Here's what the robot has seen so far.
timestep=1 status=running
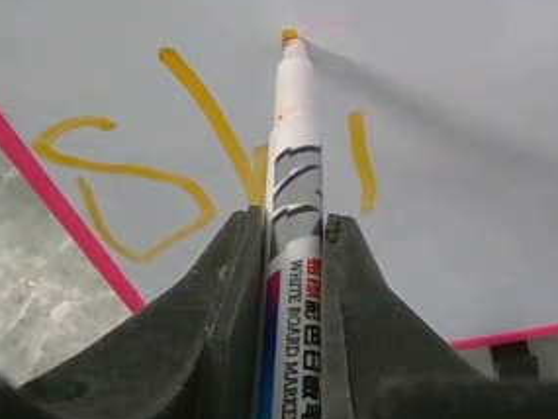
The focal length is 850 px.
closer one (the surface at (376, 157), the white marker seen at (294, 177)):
the white marker seen at (294, 177)
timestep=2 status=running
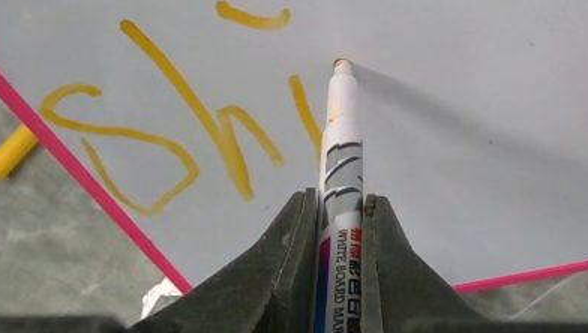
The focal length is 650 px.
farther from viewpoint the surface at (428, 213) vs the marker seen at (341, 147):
the surface at (428, 213)
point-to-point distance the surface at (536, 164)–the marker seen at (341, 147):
3 inches
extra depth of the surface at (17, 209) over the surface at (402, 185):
6 inches
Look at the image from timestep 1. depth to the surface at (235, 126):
8 inches
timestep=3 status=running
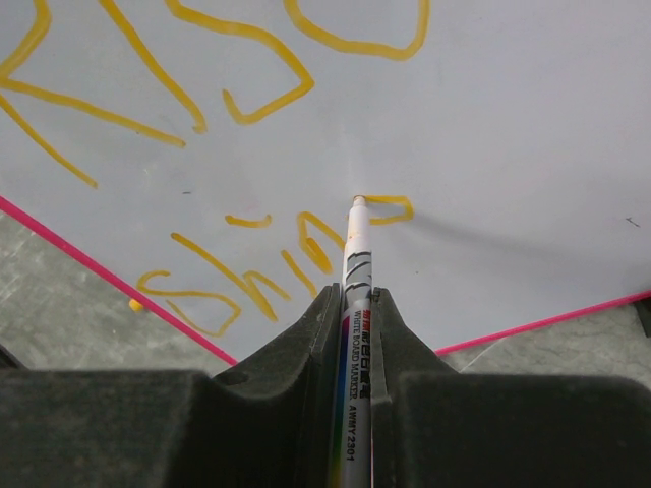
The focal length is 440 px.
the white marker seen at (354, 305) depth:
5 inches
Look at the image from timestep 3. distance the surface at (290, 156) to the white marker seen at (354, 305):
3 inches
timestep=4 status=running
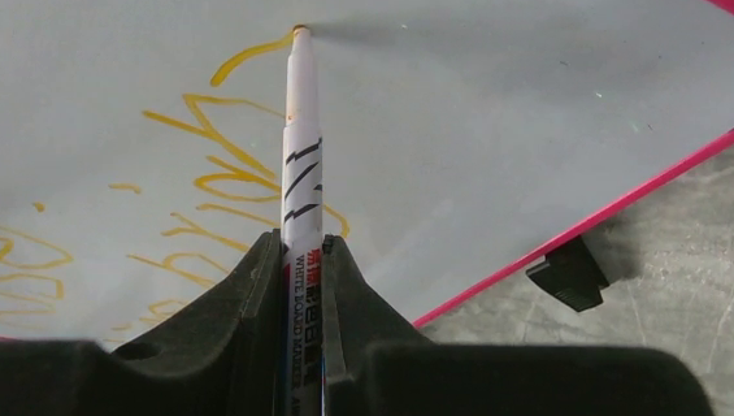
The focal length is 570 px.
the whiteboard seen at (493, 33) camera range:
6 inches
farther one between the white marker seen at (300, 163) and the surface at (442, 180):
the surface at (442, 180)
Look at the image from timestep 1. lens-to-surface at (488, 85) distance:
7 inches
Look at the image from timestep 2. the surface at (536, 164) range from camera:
8 inches
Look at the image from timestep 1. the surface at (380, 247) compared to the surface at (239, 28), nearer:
the surface at (239, 28)
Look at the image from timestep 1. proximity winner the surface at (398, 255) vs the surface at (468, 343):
the surface at (398, 255)
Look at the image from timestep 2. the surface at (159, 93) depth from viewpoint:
7 inches
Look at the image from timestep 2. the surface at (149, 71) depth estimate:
7 inches
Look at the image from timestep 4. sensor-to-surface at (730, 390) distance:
9 inches
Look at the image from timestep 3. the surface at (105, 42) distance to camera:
5 inches
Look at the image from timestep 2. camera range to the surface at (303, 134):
8 inches
